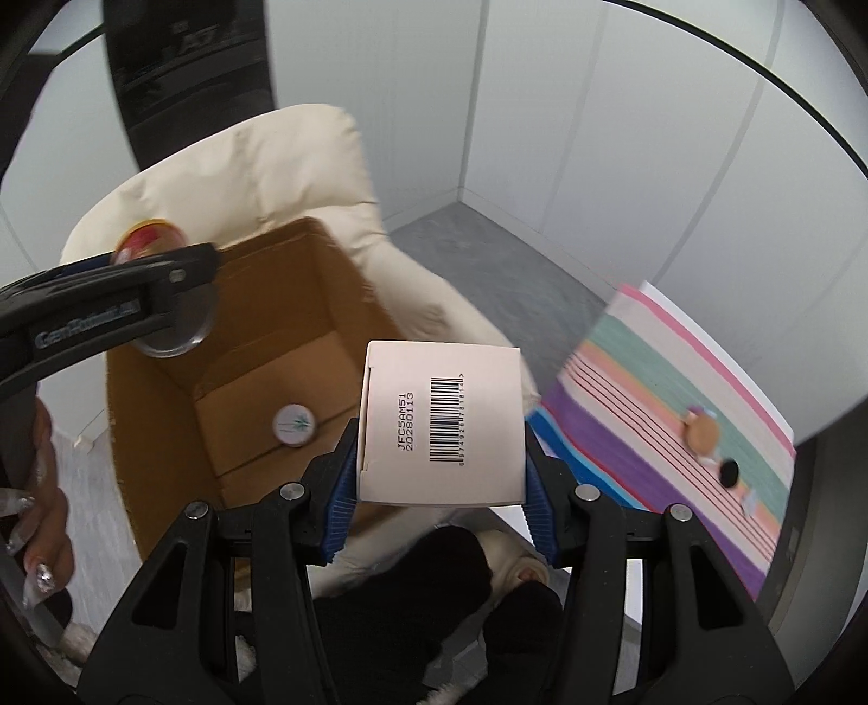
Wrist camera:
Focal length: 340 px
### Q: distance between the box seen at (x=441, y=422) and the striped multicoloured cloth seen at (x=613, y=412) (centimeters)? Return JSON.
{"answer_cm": 41.7}

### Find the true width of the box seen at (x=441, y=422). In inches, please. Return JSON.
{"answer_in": 1.8}

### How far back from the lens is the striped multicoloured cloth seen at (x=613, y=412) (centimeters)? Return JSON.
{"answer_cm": 41.6}

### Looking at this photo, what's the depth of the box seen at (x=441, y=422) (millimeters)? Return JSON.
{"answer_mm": 90}

